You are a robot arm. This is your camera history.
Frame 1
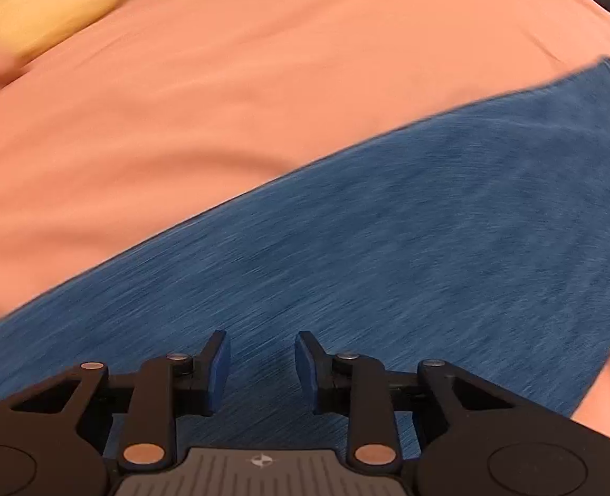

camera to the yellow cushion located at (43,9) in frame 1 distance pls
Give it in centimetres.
Roughly 39.1 cm.
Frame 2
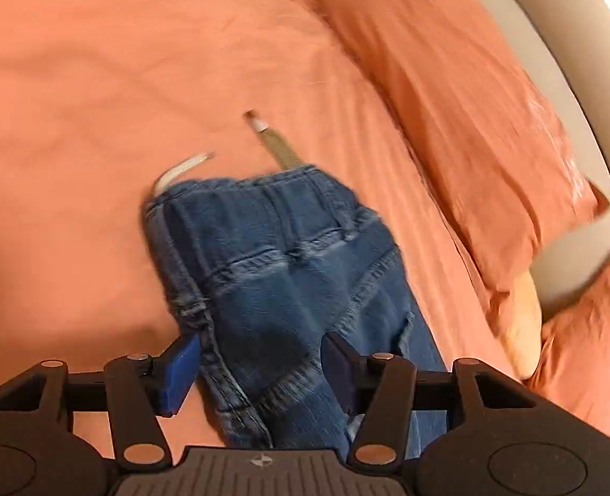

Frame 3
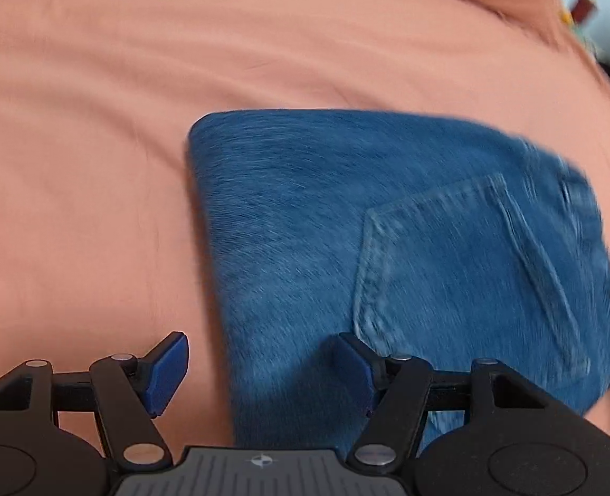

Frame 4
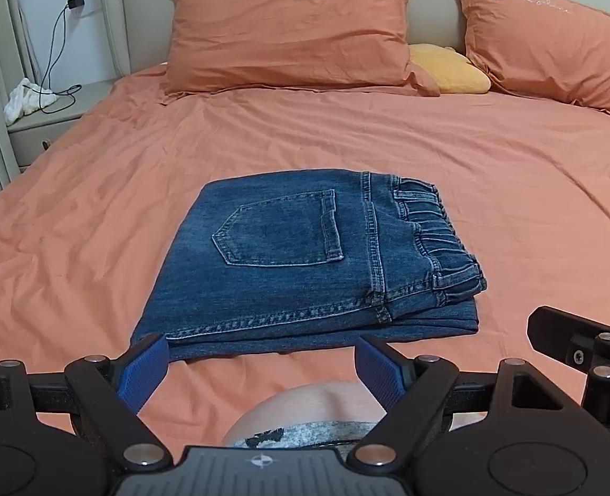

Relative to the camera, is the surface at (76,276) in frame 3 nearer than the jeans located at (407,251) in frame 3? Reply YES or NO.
YES
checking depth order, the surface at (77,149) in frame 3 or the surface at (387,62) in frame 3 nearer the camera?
the surface at (77,149) in frame 3
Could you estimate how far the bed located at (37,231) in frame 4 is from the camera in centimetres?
Around 50.2 cm.
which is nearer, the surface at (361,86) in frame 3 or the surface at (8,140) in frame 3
I'd say the surface at (8,140) in frame 3.
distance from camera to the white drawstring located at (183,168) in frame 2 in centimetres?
Looks like 20.3 cm.
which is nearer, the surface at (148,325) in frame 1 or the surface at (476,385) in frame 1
It looks like the surface at (476,385) in frame 1 is nearer.
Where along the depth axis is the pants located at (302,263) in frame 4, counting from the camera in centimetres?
I'd say 39.1 cm.
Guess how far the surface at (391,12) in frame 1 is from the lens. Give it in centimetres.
It's 40.2 cm away.
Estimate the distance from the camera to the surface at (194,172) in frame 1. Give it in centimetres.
26.5 cm.
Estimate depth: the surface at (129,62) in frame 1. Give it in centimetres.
It's roughly 34.8 cm from the lens.
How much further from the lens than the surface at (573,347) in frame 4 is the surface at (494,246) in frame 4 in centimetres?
Around 34.7 cm deeper.
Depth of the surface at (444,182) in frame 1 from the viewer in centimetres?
23.0 cm from the camera.
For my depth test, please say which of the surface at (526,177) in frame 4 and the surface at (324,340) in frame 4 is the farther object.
The surface at (526,177) in frame 4 is the more distant one.
